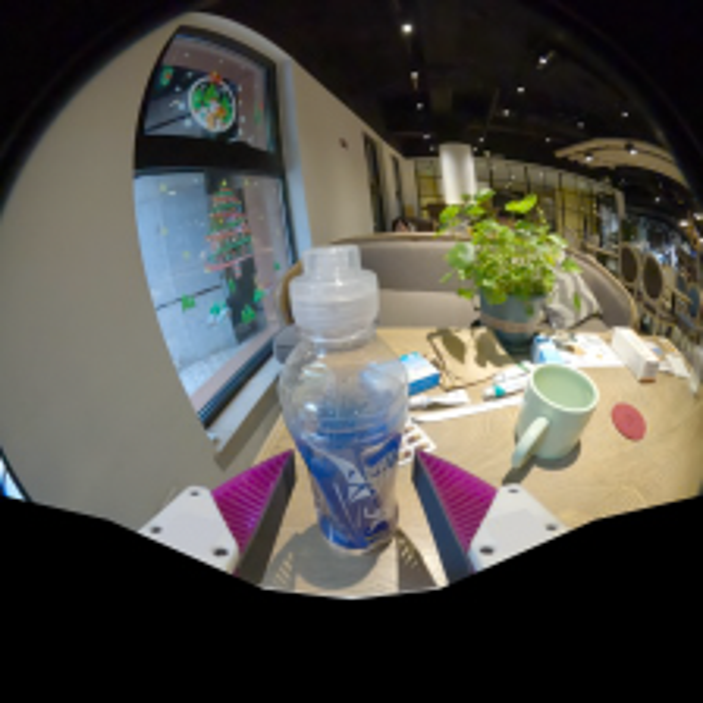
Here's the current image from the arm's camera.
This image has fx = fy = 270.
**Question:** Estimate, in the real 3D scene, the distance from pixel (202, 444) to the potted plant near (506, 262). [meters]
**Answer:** 0.925 m.

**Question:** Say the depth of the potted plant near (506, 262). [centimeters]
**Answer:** 38.6 cm.

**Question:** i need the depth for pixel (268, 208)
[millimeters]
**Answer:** 1380 mm.

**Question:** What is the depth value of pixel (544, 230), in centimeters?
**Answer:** 36.6 cm.

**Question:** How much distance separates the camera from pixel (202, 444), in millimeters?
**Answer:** 737 mm.

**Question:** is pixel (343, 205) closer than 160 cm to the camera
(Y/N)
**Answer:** N.

